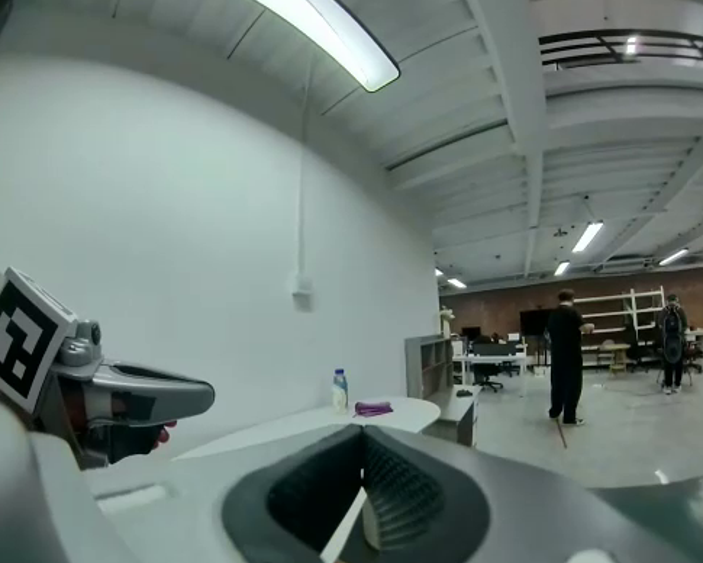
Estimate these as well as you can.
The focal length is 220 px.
The point at (383,157) has a depth from the camera of 1.86 metres.
The point at (345,113) has a depth from the camera of 1.42 metres.
Along the camera's viewing axis, the point at (252,308) is 0.84 metres out.
The distance from the camera to the point at (551,277) comes out to 4.26 metres.
As far as I can tell, the point at (503,392) is 3.43 metres from the camera.
The z-distance from the camera to the point at (306,346) is 1.00 metres.
